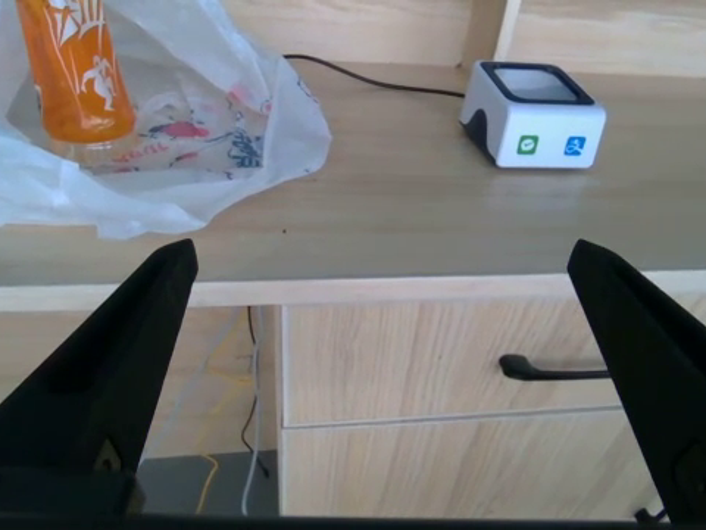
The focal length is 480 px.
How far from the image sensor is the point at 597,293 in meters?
0.117

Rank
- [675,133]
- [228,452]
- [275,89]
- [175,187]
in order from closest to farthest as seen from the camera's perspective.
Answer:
[175,187] < [275,89] < [675,133] < [228,452]

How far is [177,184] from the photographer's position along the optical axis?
1.047 ft

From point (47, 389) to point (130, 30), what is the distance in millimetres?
508

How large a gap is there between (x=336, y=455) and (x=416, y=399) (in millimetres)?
91

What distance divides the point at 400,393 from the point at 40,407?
0.315 m

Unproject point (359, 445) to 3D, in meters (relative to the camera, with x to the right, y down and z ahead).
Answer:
(0.006, 0.151, 0.401)

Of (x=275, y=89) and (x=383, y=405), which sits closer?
(x=383, y=405)

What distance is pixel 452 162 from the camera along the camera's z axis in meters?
0.439

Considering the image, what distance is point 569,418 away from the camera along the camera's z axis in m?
0.414

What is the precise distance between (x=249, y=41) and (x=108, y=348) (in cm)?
43.3

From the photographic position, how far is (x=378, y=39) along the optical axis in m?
0.677

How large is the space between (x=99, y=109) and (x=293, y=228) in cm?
18.6

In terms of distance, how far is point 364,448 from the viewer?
0.405 meters

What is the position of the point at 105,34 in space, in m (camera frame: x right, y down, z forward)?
(-0.183, -0.170, 0.359)

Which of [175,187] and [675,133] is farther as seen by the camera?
[675,133]

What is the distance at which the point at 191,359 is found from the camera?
3.062ft

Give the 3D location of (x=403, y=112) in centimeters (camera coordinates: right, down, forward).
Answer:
(5.7, -16.9, 54.4)

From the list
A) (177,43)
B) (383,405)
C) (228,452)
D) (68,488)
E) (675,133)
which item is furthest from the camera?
(228,452)

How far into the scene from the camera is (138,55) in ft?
1.661

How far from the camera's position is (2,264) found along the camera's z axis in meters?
0.286

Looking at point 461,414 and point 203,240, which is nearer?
point 203,240

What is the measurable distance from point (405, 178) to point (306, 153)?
8.4 cm
